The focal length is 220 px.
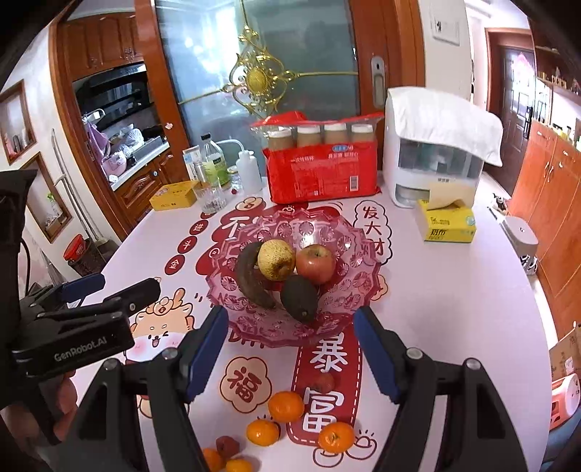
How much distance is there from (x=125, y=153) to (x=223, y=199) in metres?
1.272

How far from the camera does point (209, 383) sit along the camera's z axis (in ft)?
0.916

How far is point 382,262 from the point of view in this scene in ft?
1.319

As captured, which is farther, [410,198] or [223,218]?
[223,218]

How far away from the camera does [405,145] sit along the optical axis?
0.390m

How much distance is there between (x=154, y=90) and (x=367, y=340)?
900 millimetres

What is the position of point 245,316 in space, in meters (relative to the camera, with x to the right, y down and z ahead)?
(-0.068, 0.098, 0.314)

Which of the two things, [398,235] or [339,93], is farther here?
[339,93]

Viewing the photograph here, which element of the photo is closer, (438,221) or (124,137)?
(438,221)

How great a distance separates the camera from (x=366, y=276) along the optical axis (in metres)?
0.321

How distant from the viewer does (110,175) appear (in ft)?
3.347

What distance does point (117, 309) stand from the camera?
3.86 inches

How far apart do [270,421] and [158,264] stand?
43.9 cm

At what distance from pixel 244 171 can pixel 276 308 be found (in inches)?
16.54

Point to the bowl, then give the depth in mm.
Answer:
(341, 312), 296 mm

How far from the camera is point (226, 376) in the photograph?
28.8 cm

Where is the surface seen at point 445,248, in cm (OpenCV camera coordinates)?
(33.4, -0.3, 39.8)

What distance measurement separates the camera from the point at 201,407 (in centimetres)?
25.0
